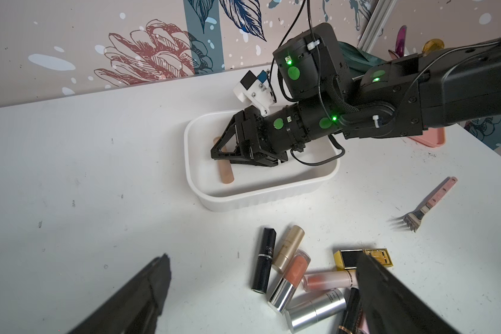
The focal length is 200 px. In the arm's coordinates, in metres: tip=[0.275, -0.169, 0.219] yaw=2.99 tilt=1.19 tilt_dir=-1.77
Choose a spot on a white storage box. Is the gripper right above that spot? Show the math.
White storage box: at (270, 178)
Where the gripper would land: (240, 310)
Offset right in the picture ≈ 0.040 m
Offset up in the picture ≈ 0.182 m
Picture right, in the arm's axes = (cos(yaw), sin(yaw)) = (cos(2.99), sin(2.99)) = (-0.989, 0.151)
Picture up, in the arm's axes = (-sin(yaw), cos(yaw)) = (-0.151, -0.989)
Move = offset right × picture right + offset up × picture up = 0.040 × (-0.989, 0.151) + 0.182 × (-0.151, -0.989) = (-0.067, -0.174) m
Target = tip + move = (0.275, -0.169) + (-0.067, -0.174) = (0.208, -0.343) m
Distance to move = √((-0.067)² + (-0.174)²) = 0.186 m
Lined up (within 0.02 m)? 0.186 ≥ 0.02, so no
